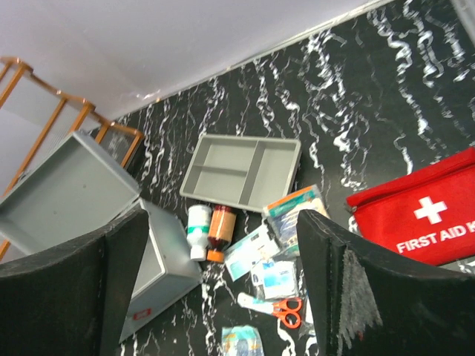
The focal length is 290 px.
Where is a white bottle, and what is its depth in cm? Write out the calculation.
Pixel: (198, 213)
Edges: (196, 260), (200, 205)
Apparent size = √((200 - 196)² + (260 - 205)²) = 55 px
Physical size ≈ 10.5 cm
Depth = focal length × physical size / apparent size = 290 × 10.5 / 55 = 55.4 cm
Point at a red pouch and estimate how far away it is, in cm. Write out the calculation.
Pixel: (419, 214)
Edges: (410, 174), (446, 262)
Apparent size = √((446 - 410)² + (262 - 174)²) = 95 px
Physical size ≈ 12.9 cm
Depth = focal length × physical size / apparent size = 290 × 12.9 / 95 = 39.4 cm
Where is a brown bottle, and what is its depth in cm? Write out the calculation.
Pixel: (223, 220)
Edges: (214, 261), (226, 206)
Apparent size = √((226 - 214)² + (261 - 206)²) = 56 px
Physical size ≈ 10.0 cm
Depth = focal length × physical size / apparent size = 290 × 10.0 / 56 = 51.8 cm
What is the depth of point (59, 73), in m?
0.777
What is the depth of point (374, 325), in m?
0.071
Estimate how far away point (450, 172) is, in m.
0.404
